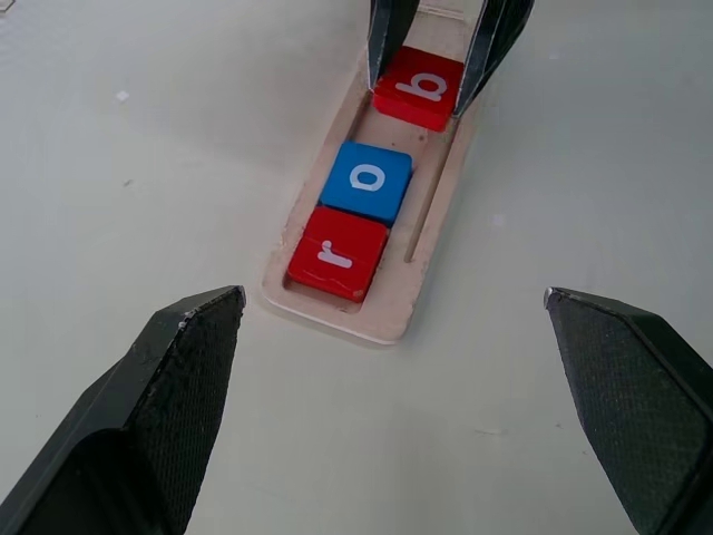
[request] Is the separation between the surface at (162, 190) and the camera under 0.3 metres? (yes/no)
[reply] Yes
[request] Along the viewing direction, how far away is the surface at (425, 183) (metres)?
[reply] Around 0.179 metres
[request] Guess how far the surface at (480, 474) is from the lens. Use metres.
[reply] Around 0.145 metres
